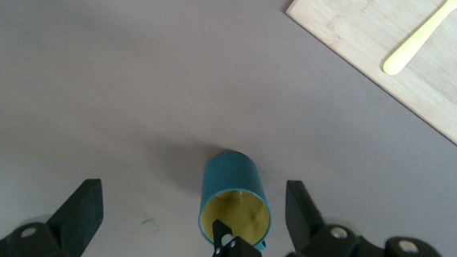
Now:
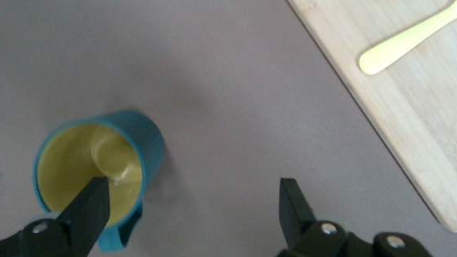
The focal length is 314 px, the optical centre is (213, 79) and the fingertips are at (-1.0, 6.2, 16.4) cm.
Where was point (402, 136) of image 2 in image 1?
[427, 108]
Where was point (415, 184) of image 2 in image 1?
[444, 135]
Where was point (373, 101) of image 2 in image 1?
[400, 91]
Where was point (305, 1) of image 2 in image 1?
[330, 37]
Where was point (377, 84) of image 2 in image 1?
[401, 79]
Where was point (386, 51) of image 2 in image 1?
[402, 53]
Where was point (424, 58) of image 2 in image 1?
[432, 47]
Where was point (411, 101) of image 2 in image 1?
[429, 81]
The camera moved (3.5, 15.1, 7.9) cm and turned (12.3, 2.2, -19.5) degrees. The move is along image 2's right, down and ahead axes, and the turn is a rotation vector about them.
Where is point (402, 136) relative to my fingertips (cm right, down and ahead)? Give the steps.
Match in image 1: (427, 108)
Lens distortion: small
Without the rotation = (427, 108) rotated by (-12.3, -2.2, 19.5) degrees = (390, 248)
Parallax in y = 248 - 136 = 112 px
Pixels from centre = 248 - 79 = 169 px
Depth = (focal length * move down - pixels from centre * move ahead) / parallax = (314 * 15.1 - 169 * 7.9) / 112 = (4741.4 - 1335.1) / 112 = 3406.3 / 112 = 30.4 cm
Right of the camera: about 18.5 cm
Down from the camera: about 5.6 cm
Offset = (right, down, depth) - fingertips = (18.5, 5.6, 30.4) - (-1.0, 6.2, 16.4) = (19.5, -0.6, 14.0) cm
Between the fingers? no
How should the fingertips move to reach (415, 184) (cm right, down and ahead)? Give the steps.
Match in image 1: (444, 135)
Lens distortion: small
Without the rotation = (444, 135) rotated by (-12.3, -2.2, 19.5) degrees = (401, 284)
Parallax in y = 284 - 184 = 100 px
Pixels from centre = 284 - 79 = 205 px
Depth = (focal length * move down - pixels from centre * move ahead) / parallax = (314 * 15.1 - 205 * 7.9) / 100 = (4741.4 - 1619.5) / 100 = 3121.9 / 100 = 31.2 cm
Right of the camera: about 20.3 cm
Down from the camera: about 10.5 cm
Offset = (right, down, depth) - fingertips = (20.3, 10.5, 31.2) - (-1.0, 6.2, 16.4) = (21.3, 4.3, 14.8) cm
Between the fingers? no
